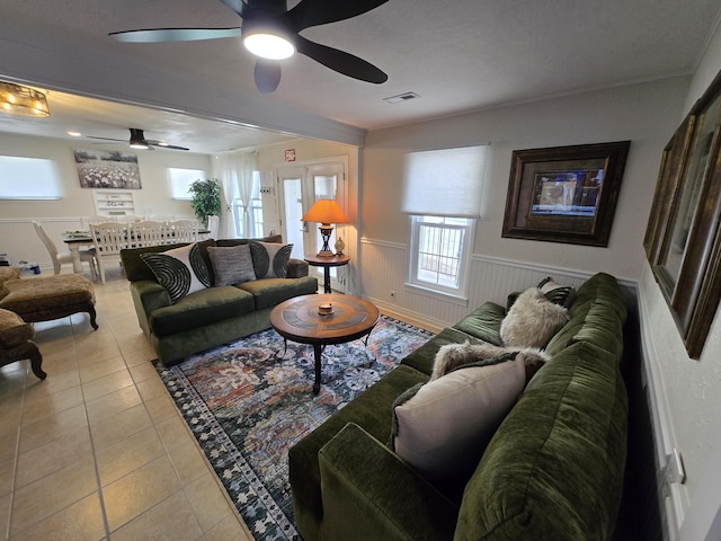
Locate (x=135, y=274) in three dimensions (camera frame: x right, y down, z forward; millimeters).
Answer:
(-2131, 37, 2740)

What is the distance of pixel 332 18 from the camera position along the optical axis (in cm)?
110

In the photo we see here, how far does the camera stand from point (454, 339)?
2041 millimetres

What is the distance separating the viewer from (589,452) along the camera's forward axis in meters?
0.59

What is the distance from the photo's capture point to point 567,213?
231 cm

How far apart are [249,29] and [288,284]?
2.37m

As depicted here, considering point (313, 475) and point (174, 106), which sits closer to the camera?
point (313, 475)

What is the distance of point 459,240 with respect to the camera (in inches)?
121

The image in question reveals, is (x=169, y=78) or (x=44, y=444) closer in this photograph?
(x=44, y=444)

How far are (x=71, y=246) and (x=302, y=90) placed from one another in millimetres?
4317

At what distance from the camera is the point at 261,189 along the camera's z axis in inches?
213

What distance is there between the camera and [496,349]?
1209 mm

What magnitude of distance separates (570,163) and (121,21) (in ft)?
9.80

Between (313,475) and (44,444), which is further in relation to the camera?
(44,444)

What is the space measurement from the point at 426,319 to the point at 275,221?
338 centimetres

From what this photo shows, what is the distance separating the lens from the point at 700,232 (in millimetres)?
835

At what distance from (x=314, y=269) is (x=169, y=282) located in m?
2.51

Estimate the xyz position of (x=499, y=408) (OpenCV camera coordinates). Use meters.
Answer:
(0.43, 0.43, 0.90)

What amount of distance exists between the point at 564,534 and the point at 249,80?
282 cm

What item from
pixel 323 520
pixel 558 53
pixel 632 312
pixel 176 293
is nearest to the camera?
pixel 323 520

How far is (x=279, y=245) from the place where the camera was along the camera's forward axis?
3.51 m

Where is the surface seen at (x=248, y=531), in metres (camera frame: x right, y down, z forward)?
(-0.50, 1.17, 1.30)

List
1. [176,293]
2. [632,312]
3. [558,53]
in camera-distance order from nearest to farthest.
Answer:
[558,53], [632,312], [176,293]
